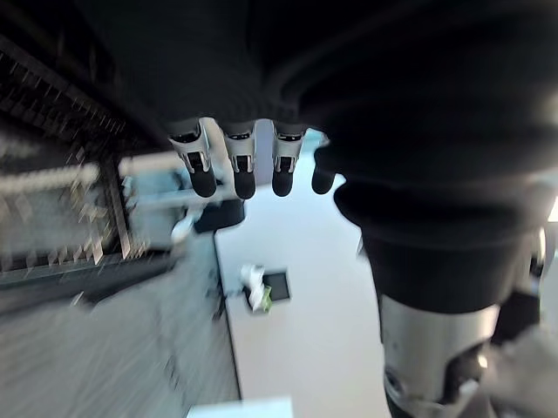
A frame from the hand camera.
(1) how much behind the surface at (139,65) is the surface at (113,395)
Use a full sentence.
Solution: Compared with the surface at (139,65), the surface at (113,395) is farther from the lens by 987 millimeters.
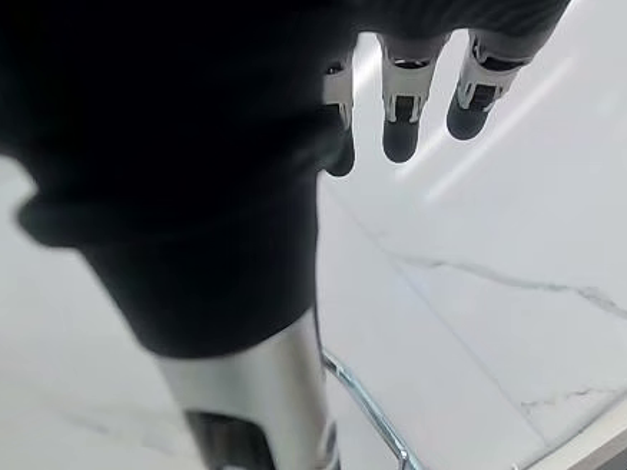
(2) how much behind the surface at (259,436) is the surface at (350,245)
Use a full sentence.
Solution: Compared with the surface at (259,436), the surface at (350,245) is farther from the lens by 429 millimeters.
